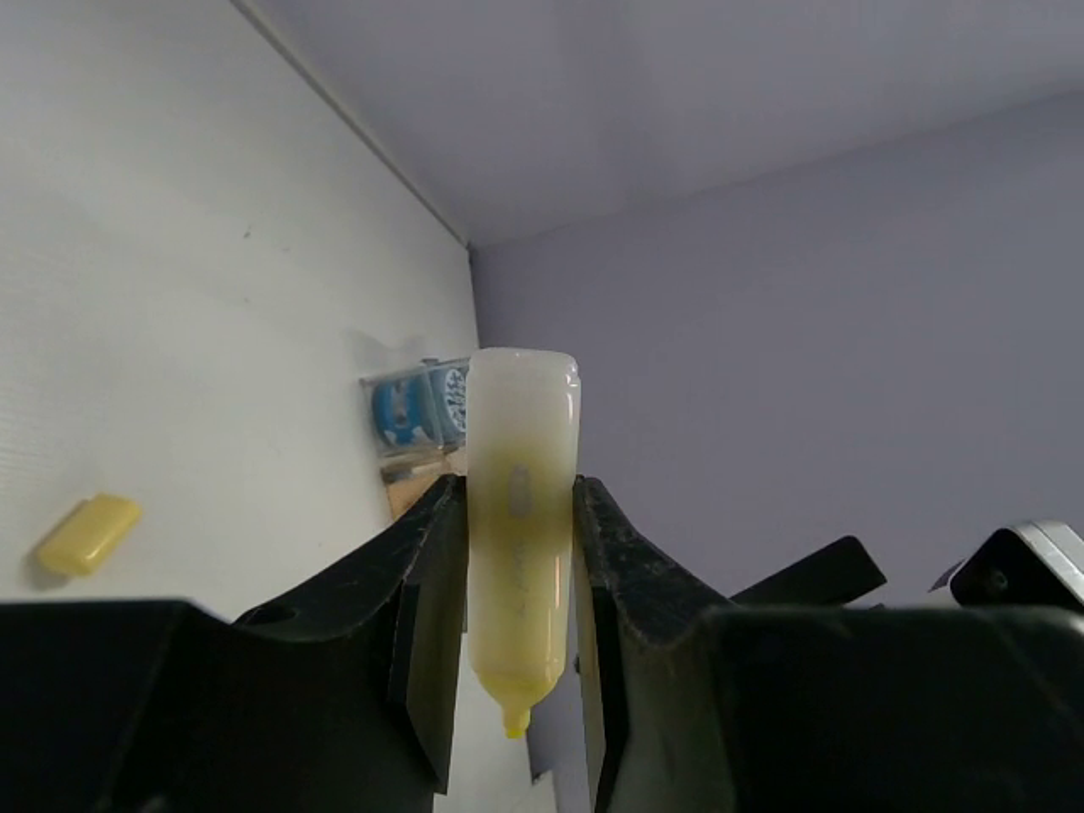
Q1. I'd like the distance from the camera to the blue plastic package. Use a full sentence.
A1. The z-distance from the camera to the blue plastic package is 0.575 metres.

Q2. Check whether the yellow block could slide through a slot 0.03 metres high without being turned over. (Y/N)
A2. Y.

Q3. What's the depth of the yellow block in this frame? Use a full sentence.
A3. The camera sees the yellow block at a depth of 0.296 metres.

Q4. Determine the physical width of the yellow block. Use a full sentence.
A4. Measured across, the yellow block comes to 0.024 metres.

